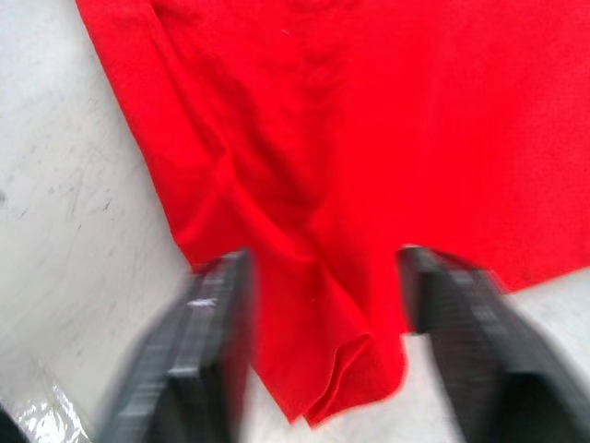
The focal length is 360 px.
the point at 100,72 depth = 171 mm
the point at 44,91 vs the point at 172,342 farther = the point at 44,91
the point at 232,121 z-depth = 146 mm
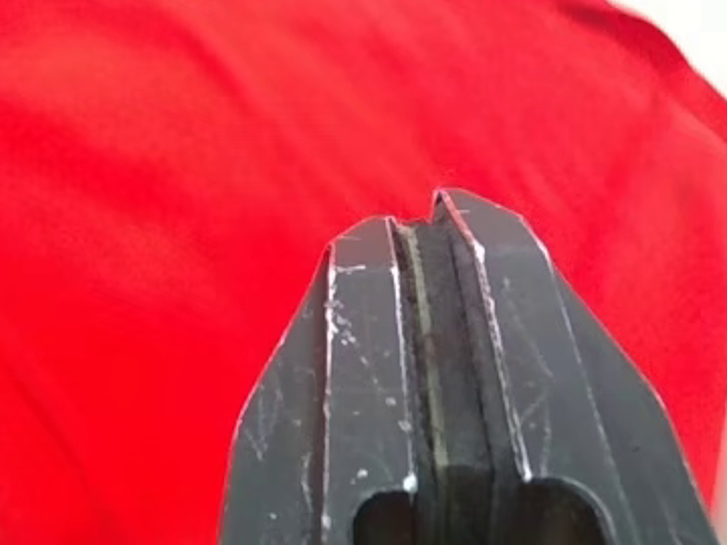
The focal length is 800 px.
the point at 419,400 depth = 64 mm
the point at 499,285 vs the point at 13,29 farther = the point at 13,29
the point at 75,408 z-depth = 132 mm
